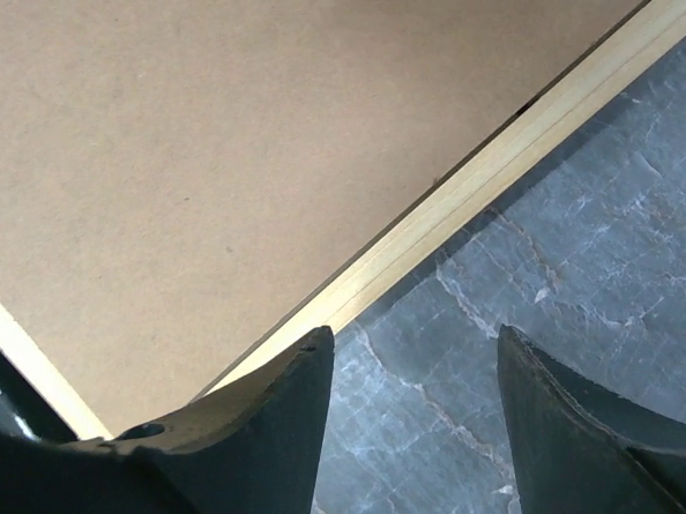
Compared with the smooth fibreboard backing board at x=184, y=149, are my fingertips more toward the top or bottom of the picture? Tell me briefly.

The fingertips are nearer the bottom of the picture than the smooth fibreboard backing board at x=184, y=149.

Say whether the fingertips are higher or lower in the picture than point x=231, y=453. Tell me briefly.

In the picture, the fingertips appear higher than point x=231, y=453.

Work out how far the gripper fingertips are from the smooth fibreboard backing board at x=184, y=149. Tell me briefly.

The gap is 108 mm.

